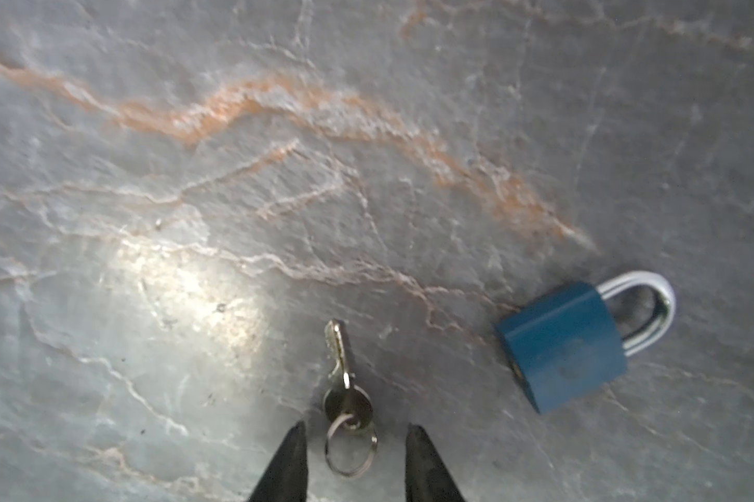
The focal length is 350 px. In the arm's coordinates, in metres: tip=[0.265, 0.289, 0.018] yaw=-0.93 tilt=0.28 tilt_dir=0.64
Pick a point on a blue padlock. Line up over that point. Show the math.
Blue padlock: at (563, 344)
Where the gripper would land: (351, 433)
Error right in the image ≈ 0.051 m
Error up in the image ≈ 0.030 m
Image right, in the arm's axes = (cos(yaw), sin(yaw)) = (cos(-0.93), sin(-0.93)) = (0.598, -0.802)
Image up, in the arm's axes = (-sin(yaw), cos(yaw)) = (0.802, 0.598)
Move = error right × image right + error up × image up = 0.051 × (0.598, -0.802) + 0.030 × (0.802, 0.598) = (0.055, -0.023) m
Goal = tip + move = (0.265, 0.289) + (0.055, -0.023) = (0.320, 0.266) m
Distance to move = √(0.055² + (-0.023)²) = 0.060 m
Already lined up (within 0.02 m)? 0.060 ≥ 0.02, so no
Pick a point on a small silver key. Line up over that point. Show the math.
Small silver key: at (345, 374)
Where the gripper would land: (351, 433)
Error right in the image ≈ -0.002 m
Error up in the image ≈ 0.018 m
Image right, in the arm's axes = (cos(yaw), sin(yaw)) = (cos(-0.93), sin(-0.93)) = (0.598, -0.802)
Image up, in the arm's axes = (-sin(yaw), cos(yaw)) = (0.802, 0.598)
Move = error right × image right + error up × image up = -0.002 × (0.598, -0.802) + 0.018 × (0.802, 0.598) = (0.013, 0.012) m
Goal = tip + move = (0.265, 0.289) + (0.013, 0.012) = (0.278, 0.301) m
Distance to move = √(0.013² + 0.012²) = 0.018 m
Already lined up (within 0.02 m)? 0.018 < 0.02, so yes
